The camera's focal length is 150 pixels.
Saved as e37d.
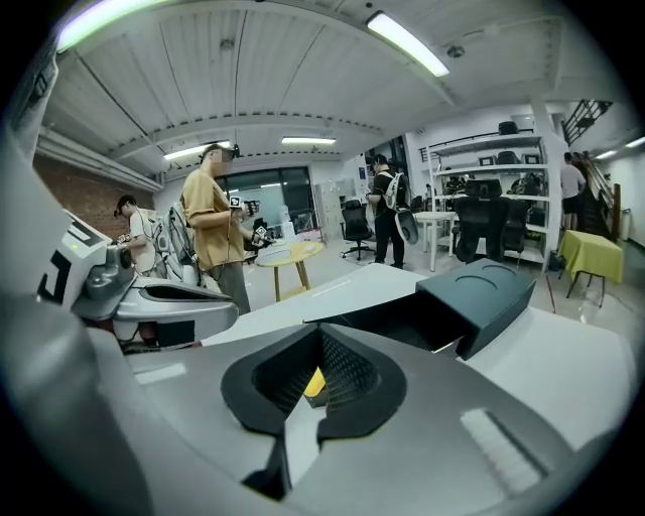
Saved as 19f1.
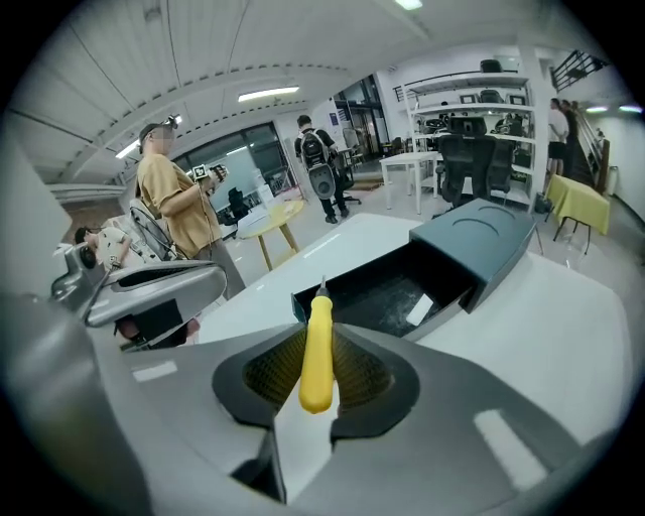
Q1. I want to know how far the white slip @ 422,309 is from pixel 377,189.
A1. Just about 3.44 m.

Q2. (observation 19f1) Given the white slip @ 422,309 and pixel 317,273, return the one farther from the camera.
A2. It would be pixel 317,273.

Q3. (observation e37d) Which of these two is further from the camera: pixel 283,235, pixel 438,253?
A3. Probably pixel 283,235.

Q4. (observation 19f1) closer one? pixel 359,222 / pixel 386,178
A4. Pixel 359,222, I think.

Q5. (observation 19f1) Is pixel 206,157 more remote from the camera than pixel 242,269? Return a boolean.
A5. True

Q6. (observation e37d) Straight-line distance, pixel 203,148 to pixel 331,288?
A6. Straight line: 3.18 m.

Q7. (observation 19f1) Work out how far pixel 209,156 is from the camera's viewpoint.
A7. That's 3.10 m.

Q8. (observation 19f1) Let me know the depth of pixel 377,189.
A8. That's 3.12 m.

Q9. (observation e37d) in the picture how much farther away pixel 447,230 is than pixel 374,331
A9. 2.49 m, approximately.

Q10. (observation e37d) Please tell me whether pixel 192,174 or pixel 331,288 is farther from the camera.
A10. Pixel 192,174 is farther.

